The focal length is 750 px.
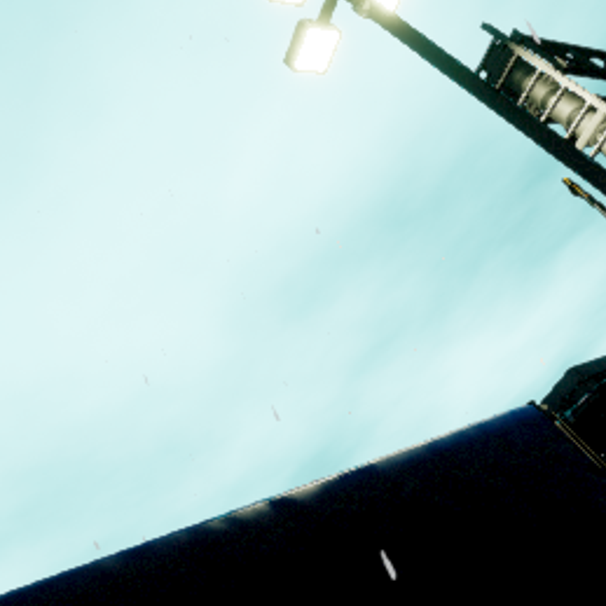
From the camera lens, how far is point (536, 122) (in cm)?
887

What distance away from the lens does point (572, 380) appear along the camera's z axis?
34.5 meters

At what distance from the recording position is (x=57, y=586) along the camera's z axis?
287cm

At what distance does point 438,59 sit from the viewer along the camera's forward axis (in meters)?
9.74

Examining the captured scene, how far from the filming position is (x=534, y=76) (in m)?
11.6

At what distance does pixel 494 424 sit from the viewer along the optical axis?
496cm

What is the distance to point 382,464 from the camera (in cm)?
422

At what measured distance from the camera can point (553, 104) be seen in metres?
11.5

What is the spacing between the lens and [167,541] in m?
3.25
